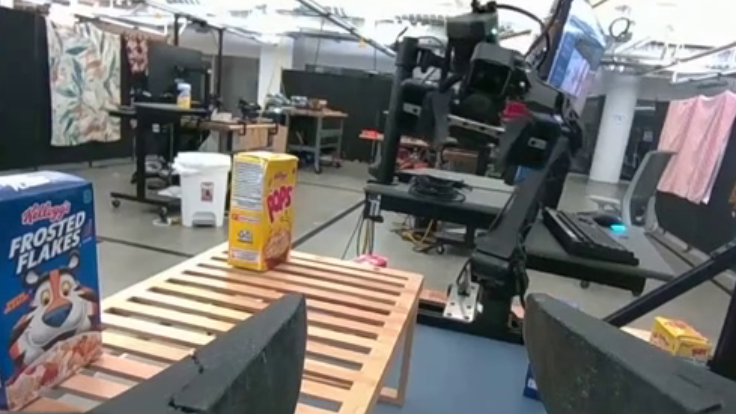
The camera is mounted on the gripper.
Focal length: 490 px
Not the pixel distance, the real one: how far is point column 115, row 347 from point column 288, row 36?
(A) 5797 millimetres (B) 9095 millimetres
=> A
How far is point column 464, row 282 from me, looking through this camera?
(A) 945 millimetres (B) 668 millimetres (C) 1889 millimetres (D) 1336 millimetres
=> A
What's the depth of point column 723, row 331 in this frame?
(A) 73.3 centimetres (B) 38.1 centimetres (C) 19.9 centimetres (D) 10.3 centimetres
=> A
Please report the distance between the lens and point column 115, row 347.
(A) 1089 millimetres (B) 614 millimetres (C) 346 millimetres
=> C
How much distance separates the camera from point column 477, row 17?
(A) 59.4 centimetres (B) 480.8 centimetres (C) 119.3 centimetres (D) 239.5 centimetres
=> A
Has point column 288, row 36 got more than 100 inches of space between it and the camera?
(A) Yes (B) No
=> A
